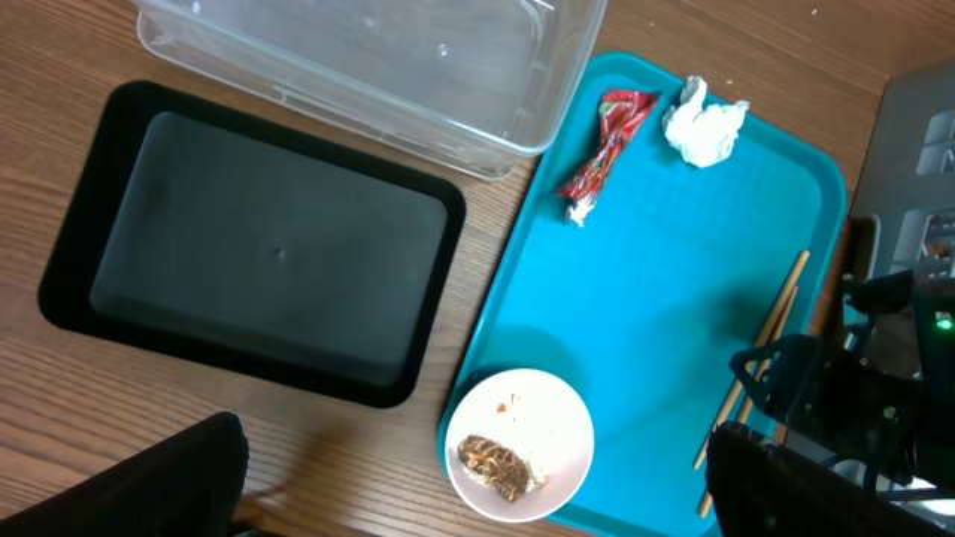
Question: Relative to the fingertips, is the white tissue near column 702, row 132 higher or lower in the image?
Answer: In the image, the white tissue near column 702, row 132 appears higher than the fingertips.

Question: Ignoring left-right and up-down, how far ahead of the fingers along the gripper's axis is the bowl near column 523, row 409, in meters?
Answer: Roughly 0.247 metres.

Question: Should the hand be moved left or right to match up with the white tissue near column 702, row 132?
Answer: That's right.

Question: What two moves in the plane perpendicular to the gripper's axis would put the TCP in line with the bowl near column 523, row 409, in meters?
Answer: Shift 0.038 metres right and 0.215 metres down.

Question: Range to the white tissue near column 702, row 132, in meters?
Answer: 0.429 metres or so.

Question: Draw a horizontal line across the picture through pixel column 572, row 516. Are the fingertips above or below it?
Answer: The fingertips appear above pixel column 572, row 516 in the picture.

